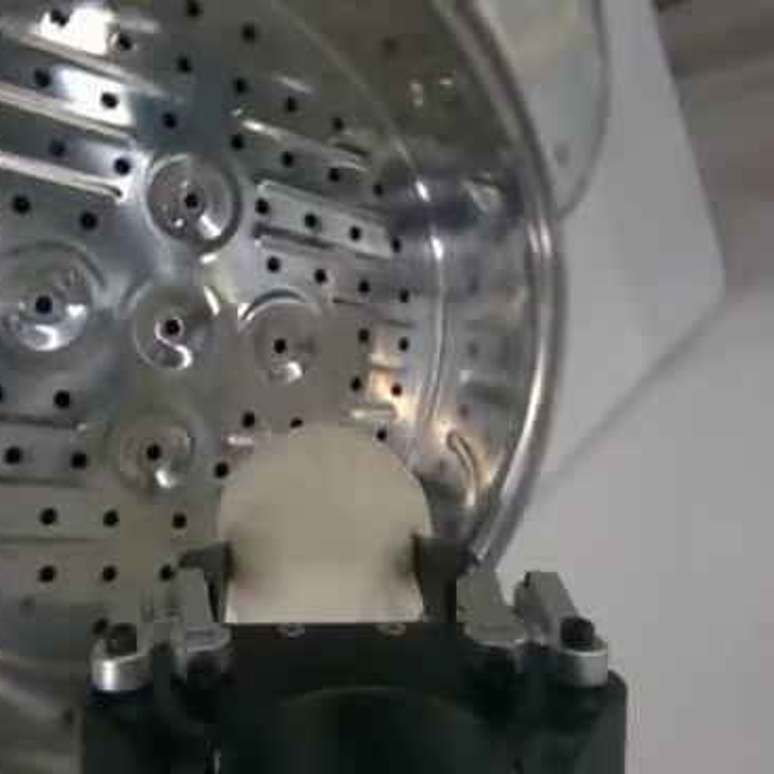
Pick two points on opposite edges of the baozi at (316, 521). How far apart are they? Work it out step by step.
Actual size: about 7.3 cm
Edges: (217, 521), (430, 521)
Size in pixels = 430 - 217 = 213 px
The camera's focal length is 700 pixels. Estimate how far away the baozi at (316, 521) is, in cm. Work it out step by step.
Depth = focal length * actual size / size in pixels = 700 * 7.3 / 213 = 24.0 cm
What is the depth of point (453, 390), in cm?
33.4
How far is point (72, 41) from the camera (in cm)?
24.9
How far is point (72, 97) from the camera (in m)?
0.252
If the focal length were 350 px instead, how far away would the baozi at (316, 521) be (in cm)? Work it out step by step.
Depth = focal length * actual size / size in pixels = 350 * 7.3 / 213 = 12.0 cm
